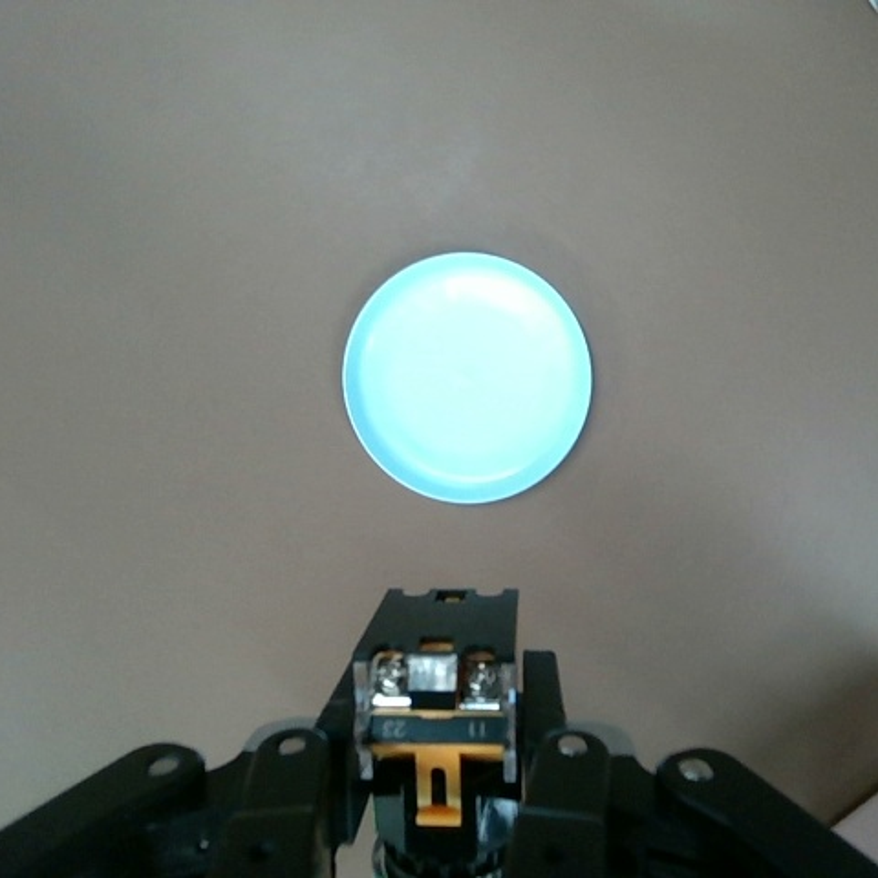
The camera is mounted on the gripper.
the blue plate at column 467, row 377 is the destination; in depth from the camera, the orange switch goes farther
Sliding the orange switch over to the blue plate at column 467, row 377 would move it in the image in this vertical direction: up.
